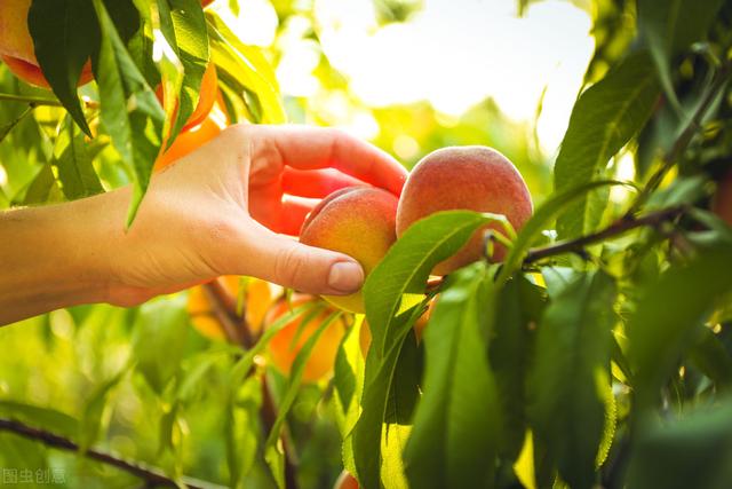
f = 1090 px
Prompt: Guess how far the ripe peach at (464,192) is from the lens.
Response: 0.638 m.

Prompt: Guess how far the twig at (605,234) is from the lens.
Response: 0.505 m.

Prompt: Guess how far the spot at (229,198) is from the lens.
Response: 0.698 m.

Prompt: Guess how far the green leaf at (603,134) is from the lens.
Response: 0.579 m.

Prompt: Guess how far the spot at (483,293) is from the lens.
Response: 0.517 m.

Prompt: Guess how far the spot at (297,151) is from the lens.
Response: 0.784 m.

